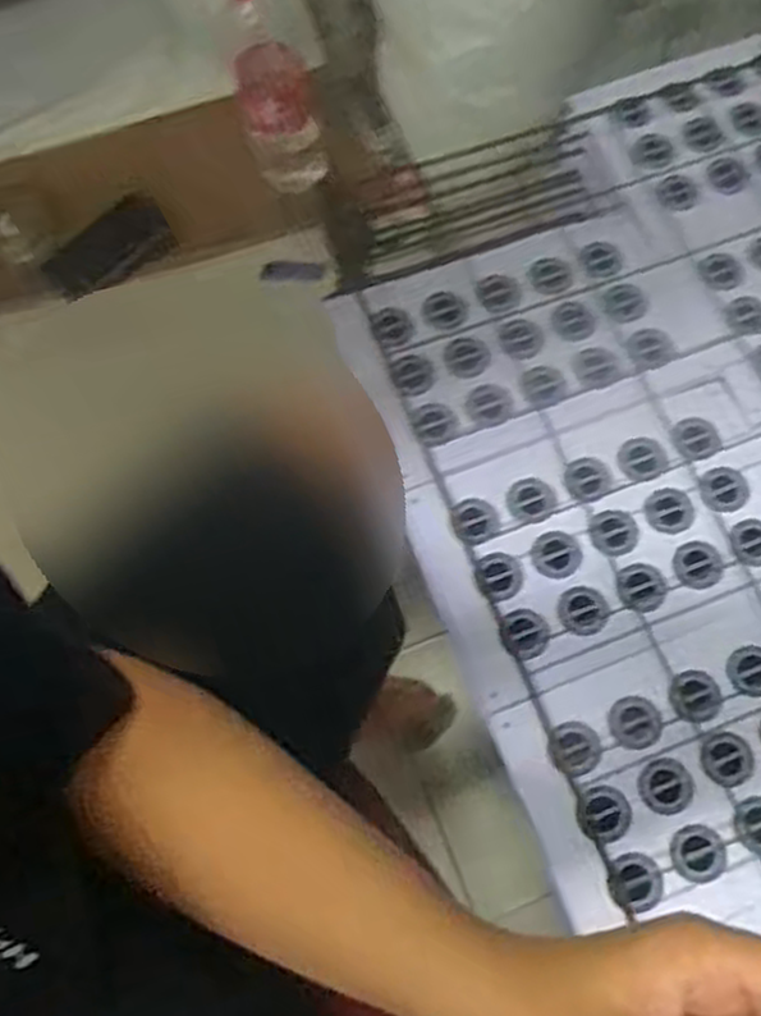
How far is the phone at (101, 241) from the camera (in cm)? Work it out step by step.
Edge pixels: (47, 283), (165, 215)
True size across the view ~ 17.2 cm
Size in the image = sqrt((165 - 47)**2 + (283 - 215)**2) = 136 px
Focal length ~ 990 px
Depth = focal length * true size / size in the image = 990 * 17.2 / 136 = 125.2 cm
